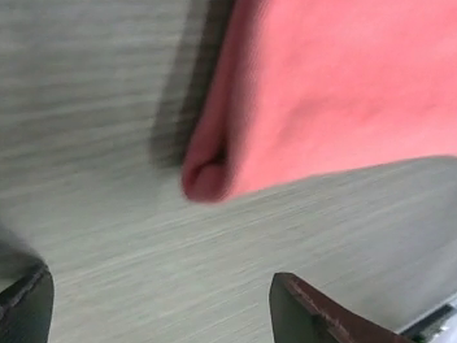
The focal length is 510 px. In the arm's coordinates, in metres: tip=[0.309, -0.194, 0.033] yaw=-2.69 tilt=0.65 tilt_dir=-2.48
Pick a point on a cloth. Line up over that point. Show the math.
Cloth: pixel (401, 29)
Spot straight below the gripper: (127, 236)
Offset right in the image ≈ 0.087 m
Offset up in the image ≈ 0.052 m
Image right, in the arm's axes = (cos(yaw), sin(yaw)) = (cos(-2.69), sin(-2.69)) = (-0.900, -0.436)
Image up, in the arm's axes = (-sin(yaw), cos(yaw)) = (0.436, -0.900)
Move = offset right * image right + offset up * image up = 0.087 * (-0.900, -0.436) + 0.052 * (0.436, -0.900) = (-0.056, -0.085) m
New position = tip + move = (0.309, -0.194) + (-0.056, -0.085) = (0.253, -0.279) m
Length of the move = sqrt((-0.056)^2 + (-0.085)^2) = 0.102 m
Lined up before the move (within 0.02 m)? 0.102 >= 0.02, so no
